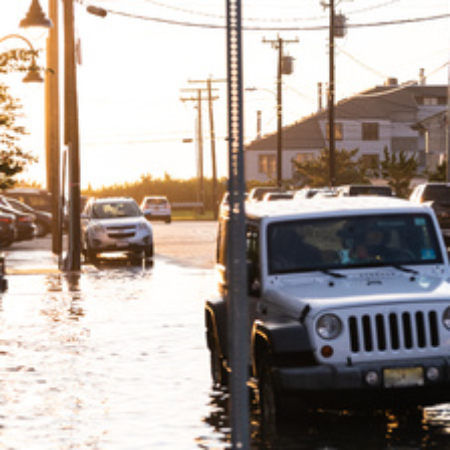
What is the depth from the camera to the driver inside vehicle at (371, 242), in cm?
1418.0
